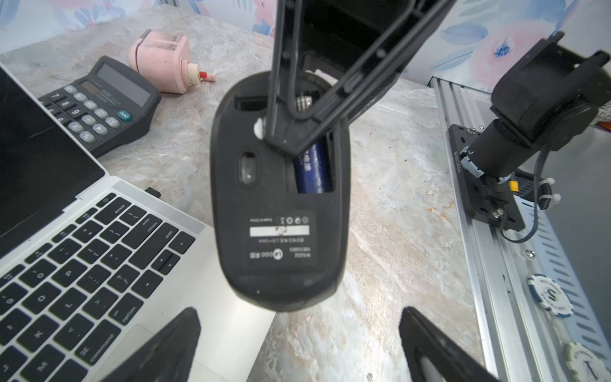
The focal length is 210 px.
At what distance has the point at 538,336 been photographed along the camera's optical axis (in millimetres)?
203

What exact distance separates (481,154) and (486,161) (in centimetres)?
1.2

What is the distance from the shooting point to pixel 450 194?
29.9 cm

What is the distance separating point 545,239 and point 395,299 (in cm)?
23.8

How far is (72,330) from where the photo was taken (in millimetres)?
149

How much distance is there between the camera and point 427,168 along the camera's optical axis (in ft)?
1.06

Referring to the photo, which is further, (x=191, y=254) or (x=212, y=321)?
(x=191, y=254)

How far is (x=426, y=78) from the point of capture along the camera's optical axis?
1.731 feet

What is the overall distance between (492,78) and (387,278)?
0.55 meters

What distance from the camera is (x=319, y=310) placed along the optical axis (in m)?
0.19

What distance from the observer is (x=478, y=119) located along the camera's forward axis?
43.2cm

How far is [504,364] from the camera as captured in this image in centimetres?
18.4

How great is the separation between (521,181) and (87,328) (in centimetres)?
53.7

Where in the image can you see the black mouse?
(280,198)

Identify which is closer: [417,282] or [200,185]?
[417,282]

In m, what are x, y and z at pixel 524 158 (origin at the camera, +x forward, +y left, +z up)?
(0.278, -0.291, 0.044)

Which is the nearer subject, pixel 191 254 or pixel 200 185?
pixel 191 254

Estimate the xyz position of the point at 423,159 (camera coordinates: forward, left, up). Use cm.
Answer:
(33.5, -19.2, 5.1)
